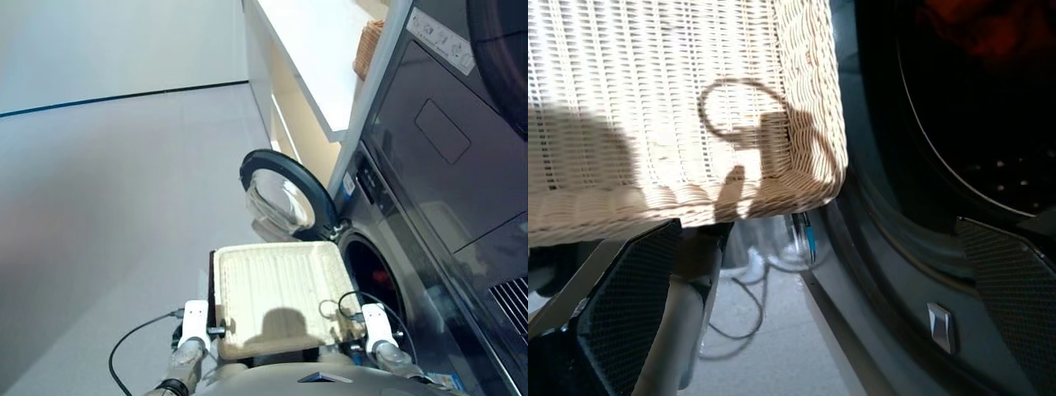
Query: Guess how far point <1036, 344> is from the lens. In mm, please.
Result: roughly 74 millimeters
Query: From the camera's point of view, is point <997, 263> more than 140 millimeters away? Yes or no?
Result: no
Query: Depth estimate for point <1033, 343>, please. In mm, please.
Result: roughly 75 millimeters
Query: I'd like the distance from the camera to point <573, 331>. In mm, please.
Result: roughly 56 millimeters
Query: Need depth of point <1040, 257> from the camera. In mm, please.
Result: roughly 72 millimeters
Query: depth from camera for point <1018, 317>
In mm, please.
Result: roughly 77 millimeters
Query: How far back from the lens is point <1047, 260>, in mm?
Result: roughly 71 millimeters
